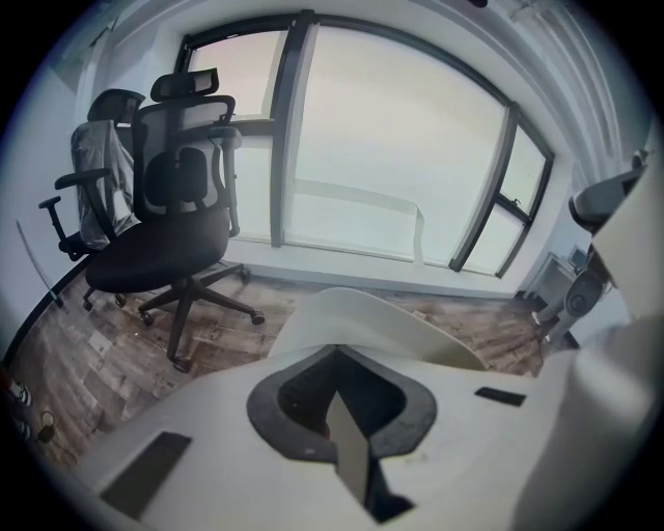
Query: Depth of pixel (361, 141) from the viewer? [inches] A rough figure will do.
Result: 33 inches
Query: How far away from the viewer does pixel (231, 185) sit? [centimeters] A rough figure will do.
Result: 45 centimeters
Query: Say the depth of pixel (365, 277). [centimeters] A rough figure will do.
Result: 101 centimeters
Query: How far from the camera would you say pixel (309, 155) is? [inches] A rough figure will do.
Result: 35 inches
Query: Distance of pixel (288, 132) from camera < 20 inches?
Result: no
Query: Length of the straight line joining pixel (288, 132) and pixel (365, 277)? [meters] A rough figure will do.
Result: 1.04 meters
